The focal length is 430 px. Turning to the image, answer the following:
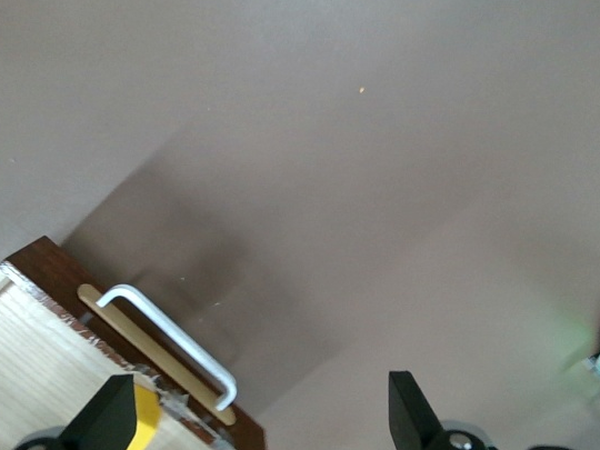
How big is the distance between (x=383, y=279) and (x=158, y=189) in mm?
304

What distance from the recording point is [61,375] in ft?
1.43

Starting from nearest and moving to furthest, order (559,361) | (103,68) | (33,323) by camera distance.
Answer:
(33,323)
(103,68)
(559,361)

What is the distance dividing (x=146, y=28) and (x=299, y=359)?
1.477 feet

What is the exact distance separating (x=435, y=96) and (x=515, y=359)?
39.1cm

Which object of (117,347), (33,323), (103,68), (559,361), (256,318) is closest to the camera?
(117,347)

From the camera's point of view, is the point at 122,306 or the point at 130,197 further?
the point at 130,197

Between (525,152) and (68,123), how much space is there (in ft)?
1.76

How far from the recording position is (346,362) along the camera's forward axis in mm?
599

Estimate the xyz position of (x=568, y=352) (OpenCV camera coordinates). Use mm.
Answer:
(383, 182, 617)

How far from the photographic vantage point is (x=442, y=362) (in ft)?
2.00

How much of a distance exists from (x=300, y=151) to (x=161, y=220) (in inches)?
7.38

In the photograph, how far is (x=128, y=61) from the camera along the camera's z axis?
1.512 feet

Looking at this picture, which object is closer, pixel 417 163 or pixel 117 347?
pixel 117 347

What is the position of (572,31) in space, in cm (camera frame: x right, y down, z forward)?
(30.4, -21.6, 48.1)

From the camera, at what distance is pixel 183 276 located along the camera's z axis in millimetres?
543

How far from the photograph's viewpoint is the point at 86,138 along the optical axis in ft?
1.58

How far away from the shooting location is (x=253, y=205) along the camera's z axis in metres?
0.52

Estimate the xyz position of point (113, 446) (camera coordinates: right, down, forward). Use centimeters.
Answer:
(-5.7, 6.8, 13.0)

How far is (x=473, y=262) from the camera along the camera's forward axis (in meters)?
0.56

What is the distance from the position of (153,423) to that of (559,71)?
1.903 ft

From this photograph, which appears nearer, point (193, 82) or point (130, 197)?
point (193, 82)

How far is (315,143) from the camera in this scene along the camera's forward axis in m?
0.50
